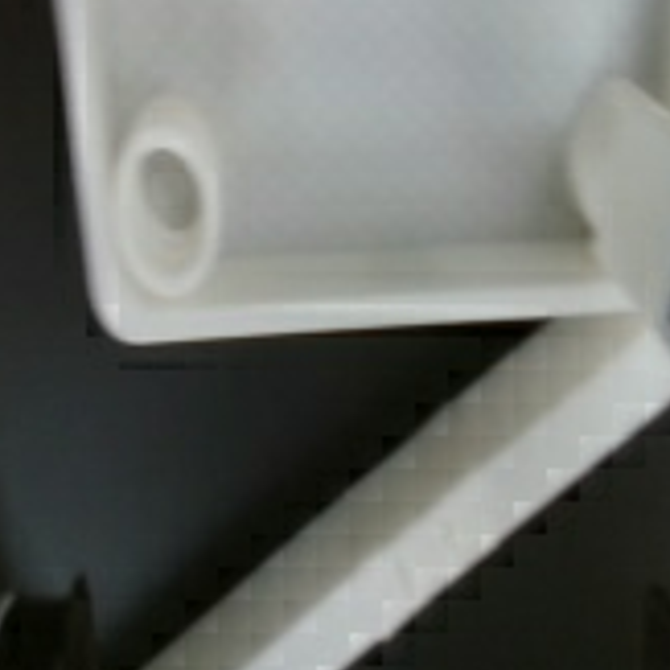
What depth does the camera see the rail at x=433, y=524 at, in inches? 9.8
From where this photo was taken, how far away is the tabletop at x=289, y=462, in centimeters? 27.0
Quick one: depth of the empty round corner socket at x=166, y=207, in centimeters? 22.9
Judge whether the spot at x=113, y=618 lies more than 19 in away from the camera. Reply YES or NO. NO
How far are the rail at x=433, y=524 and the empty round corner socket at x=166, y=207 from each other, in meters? 0.119
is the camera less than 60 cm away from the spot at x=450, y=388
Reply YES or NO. YES
